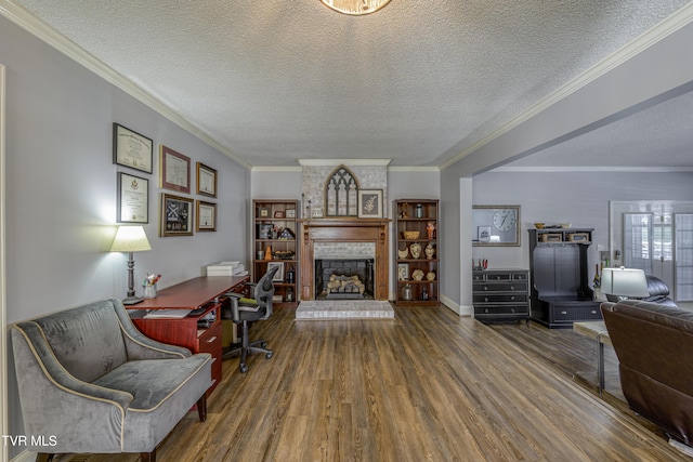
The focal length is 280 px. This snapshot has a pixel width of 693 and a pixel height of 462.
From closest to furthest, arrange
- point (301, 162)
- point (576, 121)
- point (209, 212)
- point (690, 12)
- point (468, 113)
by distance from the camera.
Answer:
point (690, 12) < point (576, 121) < point (468, 113) < point (209, 212) < point (301, 162)

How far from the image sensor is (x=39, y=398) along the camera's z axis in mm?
1438

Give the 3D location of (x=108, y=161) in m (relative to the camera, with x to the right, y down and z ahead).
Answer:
(-1.83, -0.53, 2.15)

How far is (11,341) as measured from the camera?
1494mm

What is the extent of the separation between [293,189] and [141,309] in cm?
356

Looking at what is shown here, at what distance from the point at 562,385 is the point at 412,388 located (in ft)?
4.47

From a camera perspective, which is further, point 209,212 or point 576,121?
point 209,212

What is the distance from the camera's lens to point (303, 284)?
4906 mm

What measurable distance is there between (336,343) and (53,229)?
278 centimetres

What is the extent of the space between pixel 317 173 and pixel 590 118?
367cm

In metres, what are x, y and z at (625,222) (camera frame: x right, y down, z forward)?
(5.09, -0.16, 5.09)

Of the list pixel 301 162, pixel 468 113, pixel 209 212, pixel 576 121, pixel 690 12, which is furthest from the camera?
pixel 301 162

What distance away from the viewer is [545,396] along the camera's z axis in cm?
233

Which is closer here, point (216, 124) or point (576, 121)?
point (576, 121)

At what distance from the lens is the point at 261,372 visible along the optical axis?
8.99 feet

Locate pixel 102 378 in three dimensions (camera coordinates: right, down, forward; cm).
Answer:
(-151, 91, 173)

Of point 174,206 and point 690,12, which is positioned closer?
point 690,12

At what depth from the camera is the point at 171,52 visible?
6.25 feet

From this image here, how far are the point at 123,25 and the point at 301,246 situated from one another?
146 inches

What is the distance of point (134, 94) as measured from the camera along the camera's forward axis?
240 cm

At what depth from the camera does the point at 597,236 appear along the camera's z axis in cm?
512

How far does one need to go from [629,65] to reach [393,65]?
155cm

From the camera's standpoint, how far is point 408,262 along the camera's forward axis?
5332 millimetres
